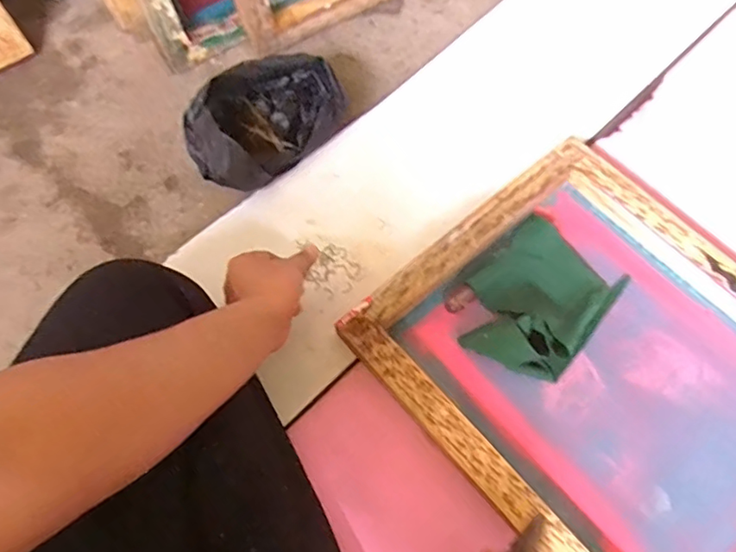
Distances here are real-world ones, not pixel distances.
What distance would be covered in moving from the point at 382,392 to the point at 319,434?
0.079 meters

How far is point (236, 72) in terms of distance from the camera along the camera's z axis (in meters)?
0.665

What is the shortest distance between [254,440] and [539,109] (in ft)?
1.759

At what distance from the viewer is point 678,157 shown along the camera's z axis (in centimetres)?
72.3

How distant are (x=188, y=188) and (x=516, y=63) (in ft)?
1.514

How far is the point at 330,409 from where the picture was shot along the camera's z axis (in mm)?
616

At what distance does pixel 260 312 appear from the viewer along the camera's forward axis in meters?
0.515

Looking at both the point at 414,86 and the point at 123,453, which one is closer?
the point at 123,453

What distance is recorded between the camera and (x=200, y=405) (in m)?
0.445

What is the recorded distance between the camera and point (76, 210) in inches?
28.53

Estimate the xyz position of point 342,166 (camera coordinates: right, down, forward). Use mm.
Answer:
(-32, -138, 731)

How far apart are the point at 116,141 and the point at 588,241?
0.615m

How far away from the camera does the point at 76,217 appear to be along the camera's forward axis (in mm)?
721

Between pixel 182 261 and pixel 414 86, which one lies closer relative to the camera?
pixel 182 261

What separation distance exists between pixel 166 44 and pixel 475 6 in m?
0.433

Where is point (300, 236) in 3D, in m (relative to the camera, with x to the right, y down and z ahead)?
(-0.080, -0.046, 0.687)

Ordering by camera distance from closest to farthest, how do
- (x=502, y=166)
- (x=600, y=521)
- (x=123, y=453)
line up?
(x=123, y=453) → (x=600, y=521) → (x=502, y=166)

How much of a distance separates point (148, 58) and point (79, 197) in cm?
22.2

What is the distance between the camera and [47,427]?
0.347 metres

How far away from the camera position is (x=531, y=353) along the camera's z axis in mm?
612

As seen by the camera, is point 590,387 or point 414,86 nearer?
point 590,387

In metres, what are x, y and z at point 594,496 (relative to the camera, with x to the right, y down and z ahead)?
(0.221, 0.216, 0.568)

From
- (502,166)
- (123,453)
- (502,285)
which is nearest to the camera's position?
(123,453)
